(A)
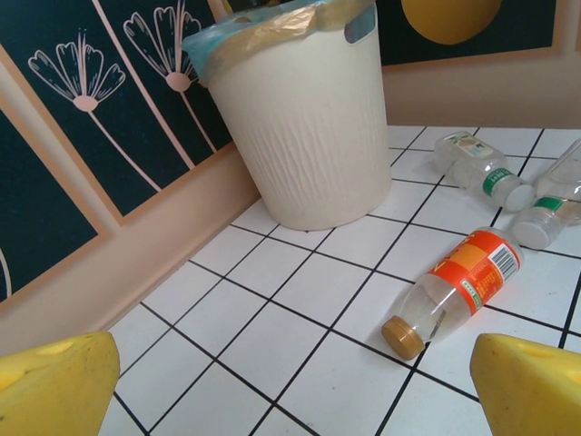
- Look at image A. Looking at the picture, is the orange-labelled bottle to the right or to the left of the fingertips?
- Right.
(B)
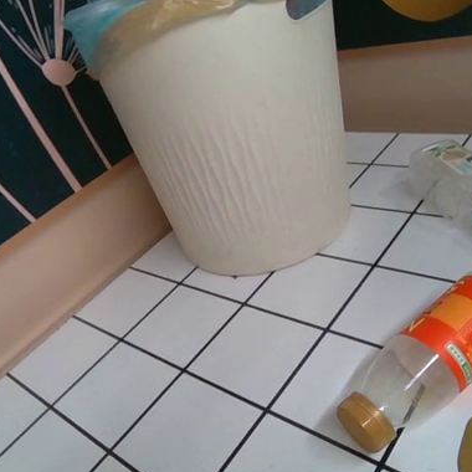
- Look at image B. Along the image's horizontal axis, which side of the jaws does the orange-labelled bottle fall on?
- Right.
